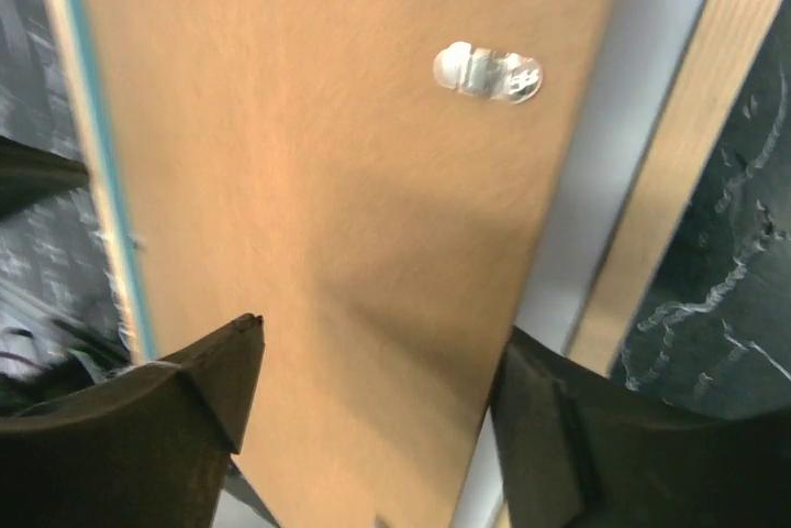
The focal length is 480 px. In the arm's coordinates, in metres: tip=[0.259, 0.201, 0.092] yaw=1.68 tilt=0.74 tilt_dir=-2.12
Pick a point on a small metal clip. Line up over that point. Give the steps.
Small metal clip: at (485, 74)
Spot straight below the gripper: (388, 311)
Gap right in the image ≈ 0.030 m
Gap up in the image ≈ 0.074 m
Image right, in the arm's axes = (cos(yaw), sin(yaw)) = (cos(1.68), sin(1.68)) = (-0.109, 0.994)
Image up, in the arm's axes = (-sin(yaw), cos(yaw)) = (-0.994, -0.109)
Move = gap right × image right + gap up × image up = 0.030 × (-0.109, 0.994) + 0.074 × (-0.994, -0.109) = (-0.077, 0.022) m
New position = tip + move = (0.259, 0.201) + (-0.077, 0.022) = (0.182, 0.223) m
Distance to move = √((-0.077)² + 0.022²) = 0.080 m
Already lined up (within 0.02 m)? 0.080 ≥ 0.02, so no
